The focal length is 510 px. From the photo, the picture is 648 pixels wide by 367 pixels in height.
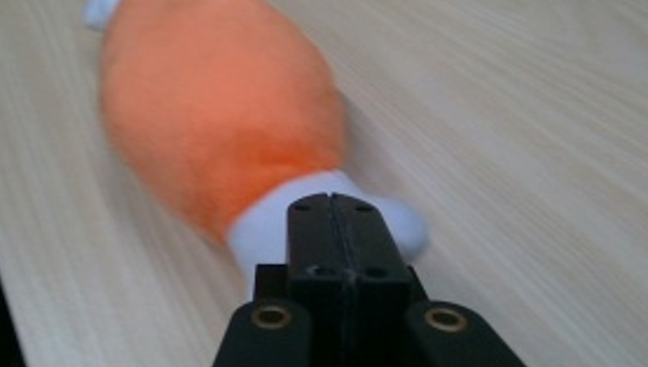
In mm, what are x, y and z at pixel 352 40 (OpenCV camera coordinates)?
(12, -63, 227)

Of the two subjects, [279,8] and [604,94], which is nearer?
[604,94]

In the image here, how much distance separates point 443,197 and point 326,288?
0.110m

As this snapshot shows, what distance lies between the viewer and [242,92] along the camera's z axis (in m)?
0.138

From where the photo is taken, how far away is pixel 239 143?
0.135 metres

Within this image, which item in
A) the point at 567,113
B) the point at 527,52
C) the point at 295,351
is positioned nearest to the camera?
the point at 295,351

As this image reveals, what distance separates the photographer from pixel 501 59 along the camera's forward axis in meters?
0.213

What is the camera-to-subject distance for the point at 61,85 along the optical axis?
22.4 centimetres

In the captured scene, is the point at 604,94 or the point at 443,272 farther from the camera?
the point at 604,94

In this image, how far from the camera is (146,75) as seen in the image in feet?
0.478

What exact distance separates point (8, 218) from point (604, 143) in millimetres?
218

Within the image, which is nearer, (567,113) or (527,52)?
(567,113)

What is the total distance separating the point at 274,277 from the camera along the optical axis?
0.086m

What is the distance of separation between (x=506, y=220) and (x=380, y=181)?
43 mm

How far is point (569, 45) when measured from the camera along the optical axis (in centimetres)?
21.5

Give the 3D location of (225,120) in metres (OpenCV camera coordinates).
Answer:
(-0.026, -0.017, 0.135)

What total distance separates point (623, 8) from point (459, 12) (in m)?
0.066

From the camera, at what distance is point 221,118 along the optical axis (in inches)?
5.31

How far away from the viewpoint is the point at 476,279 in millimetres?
158

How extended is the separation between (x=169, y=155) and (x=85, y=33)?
5.85 inches

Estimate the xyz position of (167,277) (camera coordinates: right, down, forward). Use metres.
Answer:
(-0.052, 0.031, 0.164)

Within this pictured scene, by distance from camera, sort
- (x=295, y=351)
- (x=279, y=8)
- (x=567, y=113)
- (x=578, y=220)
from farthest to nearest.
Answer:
1. (x=279, y=8)
2. (x=567, y=113)
3. (x=578, y=220)
4. (x=295, y=351)

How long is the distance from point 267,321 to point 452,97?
15.4cm
